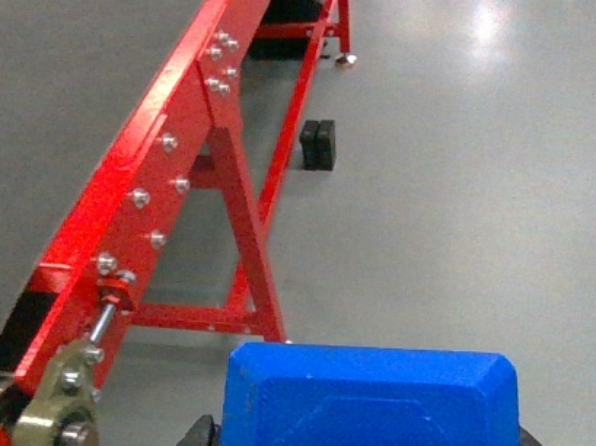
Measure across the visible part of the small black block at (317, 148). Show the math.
Real span ≈ 15.1 cm
Opposite edges: (317, 120), (317, 169)
Apparent span = 169 - 120 = 49 px
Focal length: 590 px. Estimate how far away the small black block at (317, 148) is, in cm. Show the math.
Distance from the camera = focal length * real span / apparent span = 590 * 15.1 / 49 = 181.8 cm
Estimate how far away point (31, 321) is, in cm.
45.6
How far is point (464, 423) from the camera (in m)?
0.079
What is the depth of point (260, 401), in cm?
8.3
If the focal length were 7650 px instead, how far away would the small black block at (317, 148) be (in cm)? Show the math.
Distance from the camera = focal length * real span / apparent span = 7650 * 15.1 / 49 = 2357.4 cm
